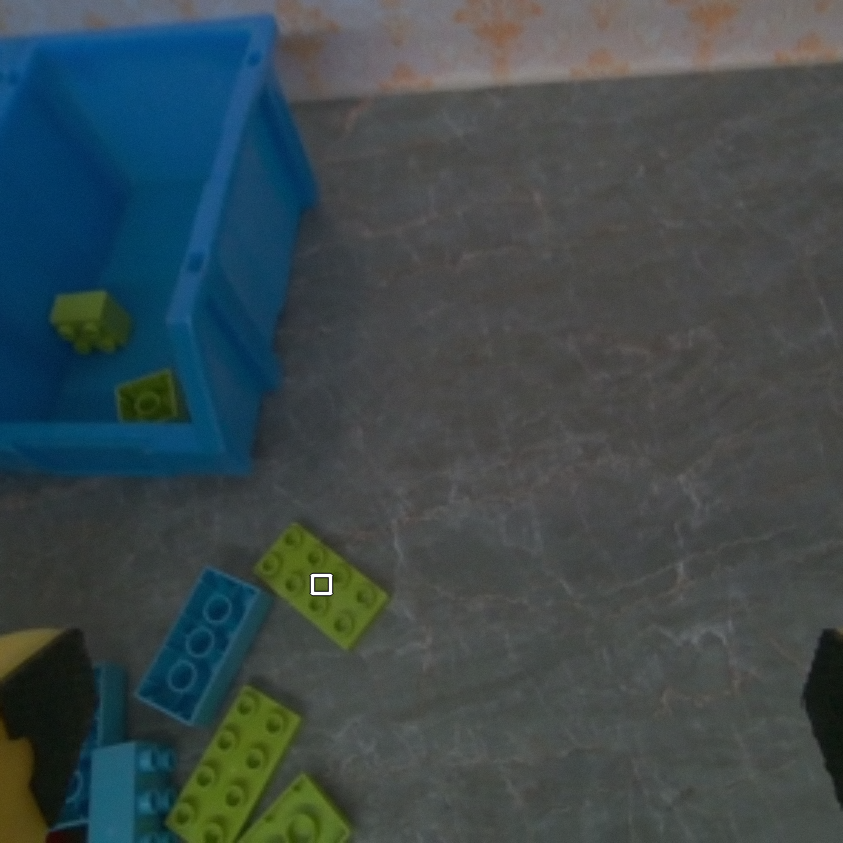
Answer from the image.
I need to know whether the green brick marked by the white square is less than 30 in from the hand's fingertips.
Yes.
